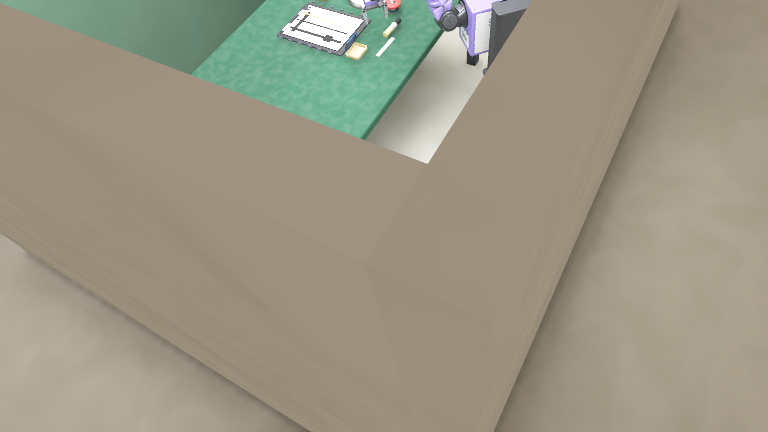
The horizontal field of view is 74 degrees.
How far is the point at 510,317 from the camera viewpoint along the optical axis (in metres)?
0.24

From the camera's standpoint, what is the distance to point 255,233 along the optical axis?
0.748 ft

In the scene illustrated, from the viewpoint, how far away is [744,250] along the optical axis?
8.825ft

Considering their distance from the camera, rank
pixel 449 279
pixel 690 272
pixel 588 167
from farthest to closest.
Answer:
pixel 690 272
pixel 588 167
pixel 449 279

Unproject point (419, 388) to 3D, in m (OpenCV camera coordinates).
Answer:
(0.022, 0.105, 0.312)

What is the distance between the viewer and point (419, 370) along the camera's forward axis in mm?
275

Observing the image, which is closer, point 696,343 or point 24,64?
point 24,64

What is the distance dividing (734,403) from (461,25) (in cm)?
210.6

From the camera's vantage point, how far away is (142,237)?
40.2cm

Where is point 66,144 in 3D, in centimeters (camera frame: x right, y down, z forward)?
(-17.5, -3.9, 28.1)

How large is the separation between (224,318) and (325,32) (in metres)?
2.55

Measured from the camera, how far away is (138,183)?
26.7 cm

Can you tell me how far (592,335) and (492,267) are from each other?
2.63 m

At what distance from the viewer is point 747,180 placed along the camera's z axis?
291.0 cm

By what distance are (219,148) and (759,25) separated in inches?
175.71

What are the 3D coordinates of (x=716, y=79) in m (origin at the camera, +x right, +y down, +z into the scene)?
(2.168, -0.890, 3.333)

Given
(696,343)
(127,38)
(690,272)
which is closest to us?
(696,343)

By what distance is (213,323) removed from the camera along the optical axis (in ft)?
2.17

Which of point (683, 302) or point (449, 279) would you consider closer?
point (449, 279)

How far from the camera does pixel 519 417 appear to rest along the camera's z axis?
2377 mm

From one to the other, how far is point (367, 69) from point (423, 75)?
109.2 cm

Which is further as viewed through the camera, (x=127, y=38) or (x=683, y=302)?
(x=127, y=38)

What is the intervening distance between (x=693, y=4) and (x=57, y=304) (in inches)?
185.32
